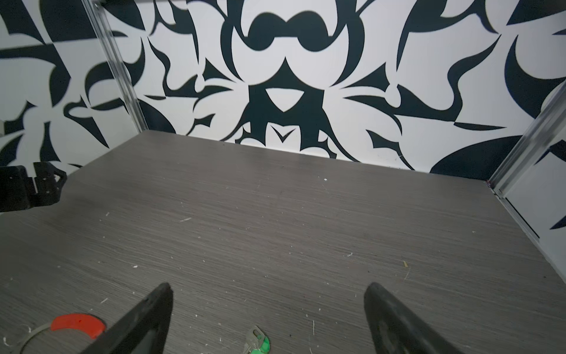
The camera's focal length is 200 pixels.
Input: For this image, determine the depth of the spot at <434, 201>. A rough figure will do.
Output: 47 centimetres
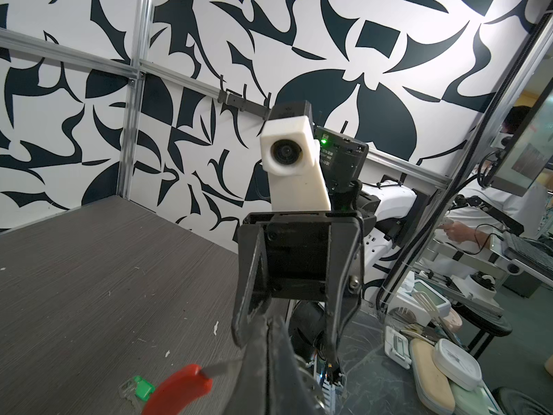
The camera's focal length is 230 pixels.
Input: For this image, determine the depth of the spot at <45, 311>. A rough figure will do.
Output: 43 centimetres
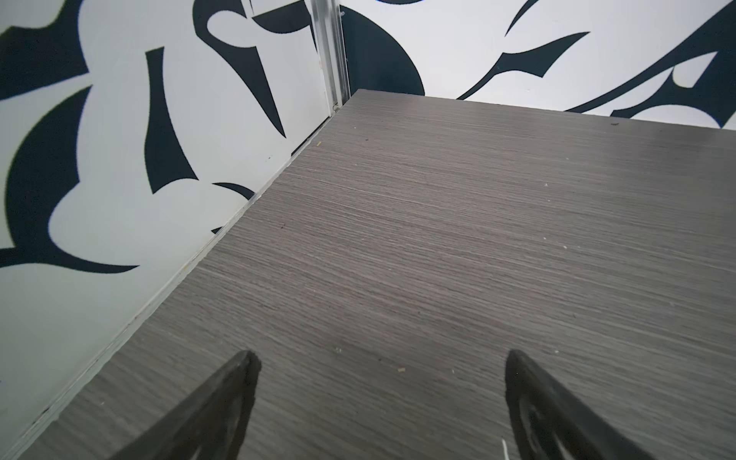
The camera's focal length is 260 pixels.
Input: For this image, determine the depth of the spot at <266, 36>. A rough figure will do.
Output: 32 centimetres
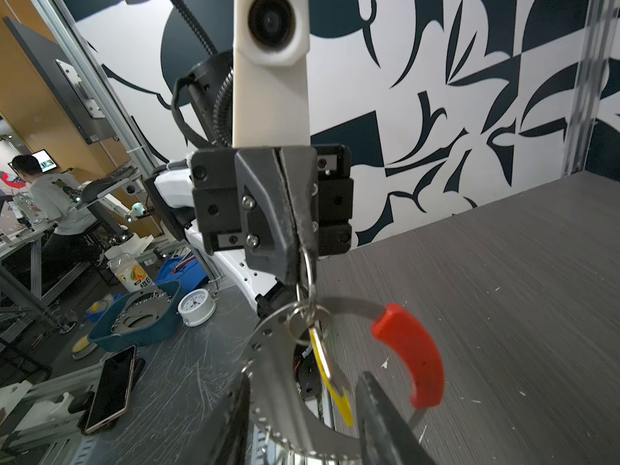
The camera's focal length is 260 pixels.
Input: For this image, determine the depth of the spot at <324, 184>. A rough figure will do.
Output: 17 centimetres
